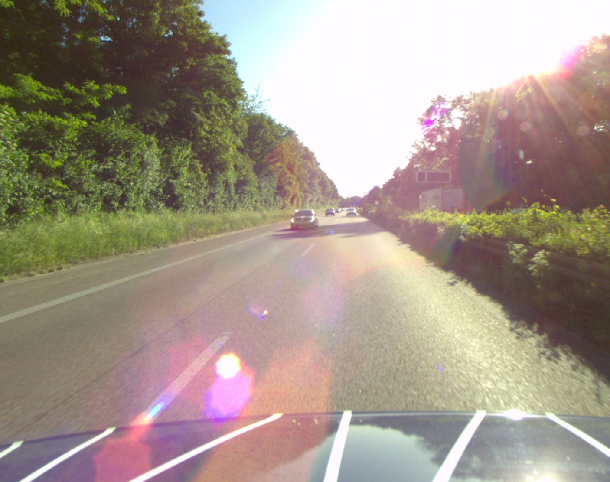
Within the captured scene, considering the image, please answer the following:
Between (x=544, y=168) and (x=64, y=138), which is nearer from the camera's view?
(x=64, y=138)

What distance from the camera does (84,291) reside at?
9235 millimetres

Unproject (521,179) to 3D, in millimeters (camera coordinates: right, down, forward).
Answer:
(25449, -7199, 43129)

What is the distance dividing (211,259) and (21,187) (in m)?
8.05

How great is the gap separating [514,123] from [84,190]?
59187 mm

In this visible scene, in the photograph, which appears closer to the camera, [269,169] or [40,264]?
[40,264]

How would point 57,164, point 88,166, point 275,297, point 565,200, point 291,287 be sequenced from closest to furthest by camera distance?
point 275,297 < point 291,287 < point 57,164 < point 88,166 < point 565,200

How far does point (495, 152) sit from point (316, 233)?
136 ft

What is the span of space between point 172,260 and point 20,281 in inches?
162

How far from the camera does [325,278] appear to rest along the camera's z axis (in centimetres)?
940

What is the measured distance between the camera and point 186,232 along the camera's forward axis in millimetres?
21117

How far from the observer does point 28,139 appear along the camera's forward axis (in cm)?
1698

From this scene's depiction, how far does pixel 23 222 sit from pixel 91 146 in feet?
23.2

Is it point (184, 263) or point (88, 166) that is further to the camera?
point (88, 166)

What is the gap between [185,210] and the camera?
2897 cm

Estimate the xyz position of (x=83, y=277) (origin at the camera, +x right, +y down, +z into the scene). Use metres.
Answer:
(-5.66, 0.91, 11.12)

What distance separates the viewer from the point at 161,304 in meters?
7.67

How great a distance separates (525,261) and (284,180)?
62.6 m

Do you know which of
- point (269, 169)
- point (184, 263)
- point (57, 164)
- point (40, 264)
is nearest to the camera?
point (40, 264)

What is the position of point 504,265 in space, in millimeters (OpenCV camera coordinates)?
(4474, 534, 8381)

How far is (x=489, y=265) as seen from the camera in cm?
848

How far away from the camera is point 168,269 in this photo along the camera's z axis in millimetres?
11921

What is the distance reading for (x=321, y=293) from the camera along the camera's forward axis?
7.75 metres
